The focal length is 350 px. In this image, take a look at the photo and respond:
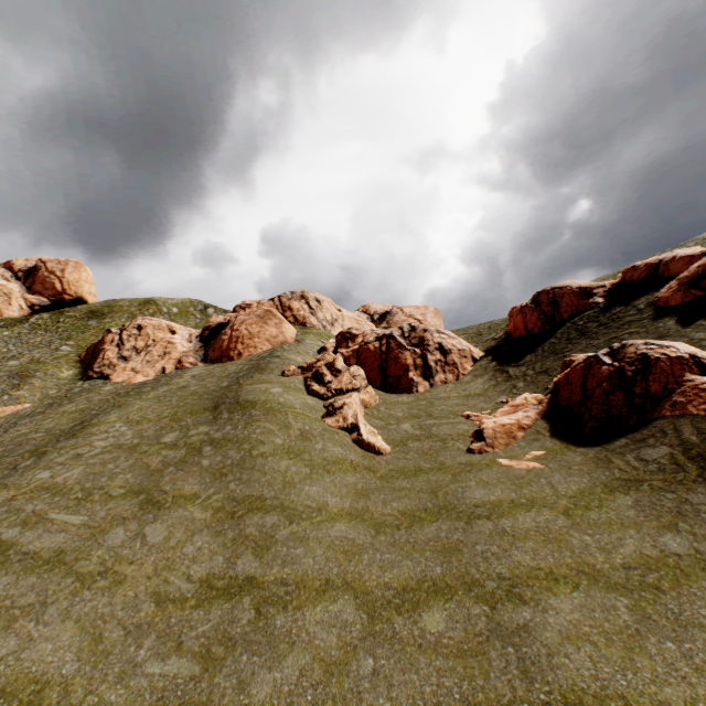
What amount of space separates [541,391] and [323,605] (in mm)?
16448

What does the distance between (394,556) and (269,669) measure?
4300 millimetres

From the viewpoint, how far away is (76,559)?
37.5ft

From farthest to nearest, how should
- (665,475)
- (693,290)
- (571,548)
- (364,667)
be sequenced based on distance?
(693,290) > (665,475) > (571,548) > (364,667)

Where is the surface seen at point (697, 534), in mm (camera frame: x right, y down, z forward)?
(8926, 4699, 9141)

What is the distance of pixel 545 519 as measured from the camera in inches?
435

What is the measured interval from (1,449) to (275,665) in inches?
905

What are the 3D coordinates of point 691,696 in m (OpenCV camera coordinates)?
(5.83, 5.92, 6.08)

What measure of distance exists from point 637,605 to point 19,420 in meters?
35.5

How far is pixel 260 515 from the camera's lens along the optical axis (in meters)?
13.0

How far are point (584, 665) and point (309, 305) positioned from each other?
182 feet

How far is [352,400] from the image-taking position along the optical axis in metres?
21.2

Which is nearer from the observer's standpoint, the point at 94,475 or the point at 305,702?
the point at 305,702

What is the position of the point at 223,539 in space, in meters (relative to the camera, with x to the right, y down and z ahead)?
(-4.44, 6.41, 12.10)

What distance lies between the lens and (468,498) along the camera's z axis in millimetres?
12875

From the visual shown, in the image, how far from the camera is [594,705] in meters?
6.10

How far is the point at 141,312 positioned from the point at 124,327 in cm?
1567

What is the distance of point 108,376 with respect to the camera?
34.1 m

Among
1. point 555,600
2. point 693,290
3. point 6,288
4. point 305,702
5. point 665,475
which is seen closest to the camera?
point 305,702

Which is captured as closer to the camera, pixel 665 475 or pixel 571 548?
pixel 571 548

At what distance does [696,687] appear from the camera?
6.19 metres

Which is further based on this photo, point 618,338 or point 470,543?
point 618,338

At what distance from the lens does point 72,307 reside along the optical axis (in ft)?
189
